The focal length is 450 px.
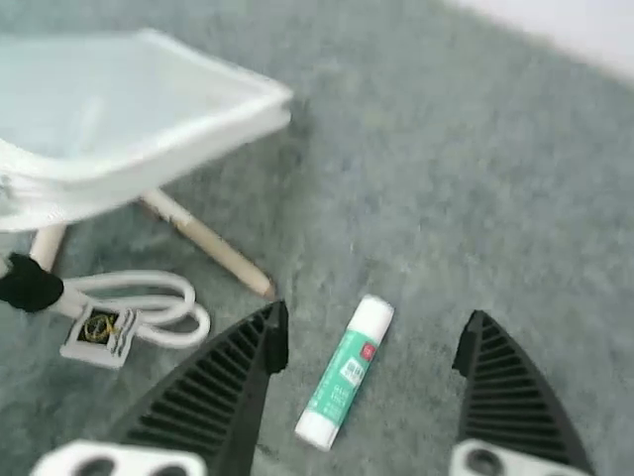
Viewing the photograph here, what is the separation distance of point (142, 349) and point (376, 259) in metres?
0.148

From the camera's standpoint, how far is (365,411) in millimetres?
244

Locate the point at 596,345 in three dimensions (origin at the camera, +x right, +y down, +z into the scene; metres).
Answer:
(0.165, 0.065, 0.274)

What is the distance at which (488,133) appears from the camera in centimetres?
34.7

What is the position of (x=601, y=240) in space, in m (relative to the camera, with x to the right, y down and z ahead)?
(0.190, 0.001, 0.310)

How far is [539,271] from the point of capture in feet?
0.965

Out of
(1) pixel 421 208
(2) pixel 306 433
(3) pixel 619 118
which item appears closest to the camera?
(2) pixel 306 433

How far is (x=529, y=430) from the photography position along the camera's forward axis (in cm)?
8.2

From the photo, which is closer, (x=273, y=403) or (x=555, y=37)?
(x=273, y=403)

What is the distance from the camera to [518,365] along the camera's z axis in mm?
99

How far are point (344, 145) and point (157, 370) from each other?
19.4 centimetres

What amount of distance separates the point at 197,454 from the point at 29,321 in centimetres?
22.2

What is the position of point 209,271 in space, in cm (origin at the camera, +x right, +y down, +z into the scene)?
(-7.1, 2.0, 27.2)

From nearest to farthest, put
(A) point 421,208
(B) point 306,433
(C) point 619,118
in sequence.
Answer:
(B) point 306,433 < (A) point 421,208 < (C) point 619,118

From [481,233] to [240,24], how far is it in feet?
0.860

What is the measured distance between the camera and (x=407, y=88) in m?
0.361

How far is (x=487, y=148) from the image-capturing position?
340 millimetres

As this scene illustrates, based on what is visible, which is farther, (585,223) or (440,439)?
(585,223)

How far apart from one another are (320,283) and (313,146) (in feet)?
0.351

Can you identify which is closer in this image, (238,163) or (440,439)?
(440,439)

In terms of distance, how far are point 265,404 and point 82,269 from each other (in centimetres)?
13.4

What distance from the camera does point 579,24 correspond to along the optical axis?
0.376 m

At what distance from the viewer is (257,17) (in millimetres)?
384
